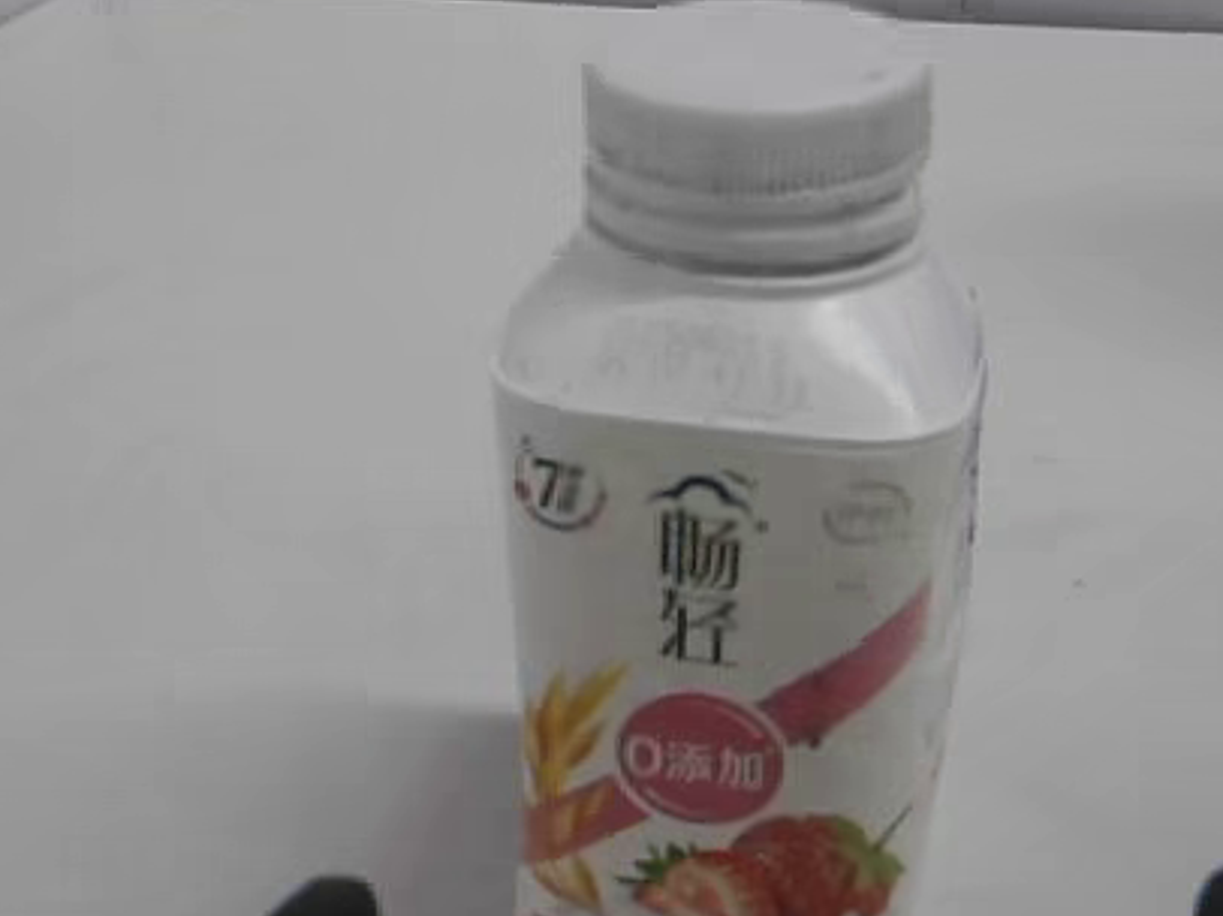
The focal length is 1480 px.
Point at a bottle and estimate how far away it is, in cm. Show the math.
Pixel: (742, 685)
Edges: (503, 499), (978, 523)
Size in pixels = sqrt((978 - 503)**2 + (523 - 499)**2) = 476 px
Actual size ~ 5.6 cm
Distance from the camera = focal length * actual size / size in pixels = 1480 * 5.6 / 476 = 17.4 cm
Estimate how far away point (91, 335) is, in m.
0.375
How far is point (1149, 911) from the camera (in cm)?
22.0
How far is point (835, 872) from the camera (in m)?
0.185
